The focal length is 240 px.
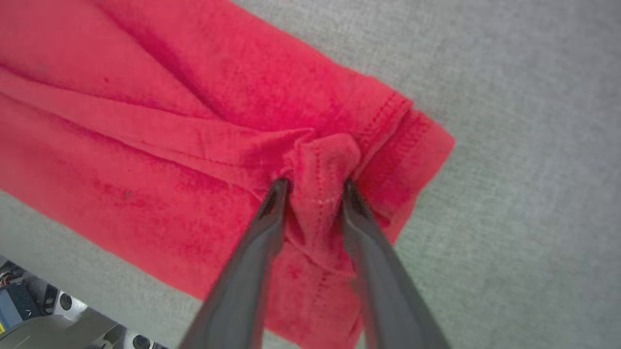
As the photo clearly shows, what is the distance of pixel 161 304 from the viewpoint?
122 millimetres

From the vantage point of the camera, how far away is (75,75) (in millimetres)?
114

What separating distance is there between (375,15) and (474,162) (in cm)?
7.4

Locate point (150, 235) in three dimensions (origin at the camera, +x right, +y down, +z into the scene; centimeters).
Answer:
(-8.1, 3.3, 12.0)

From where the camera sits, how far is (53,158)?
0.398 feet

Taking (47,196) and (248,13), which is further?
(47,196)

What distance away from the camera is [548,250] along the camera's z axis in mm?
99

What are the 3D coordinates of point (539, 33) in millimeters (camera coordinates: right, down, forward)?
(96, -58, 94)

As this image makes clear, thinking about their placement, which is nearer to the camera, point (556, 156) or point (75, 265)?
point (556, 156)

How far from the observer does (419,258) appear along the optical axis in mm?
104

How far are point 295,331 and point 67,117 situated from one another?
15.7cm

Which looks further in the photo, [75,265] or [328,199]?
[75,265]

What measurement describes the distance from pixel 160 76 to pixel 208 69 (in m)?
0.024

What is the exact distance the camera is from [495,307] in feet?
0.338

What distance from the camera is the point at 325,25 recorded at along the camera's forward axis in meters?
0.098

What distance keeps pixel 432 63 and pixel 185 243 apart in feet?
0.461

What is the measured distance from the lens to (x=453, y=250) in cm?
10.3
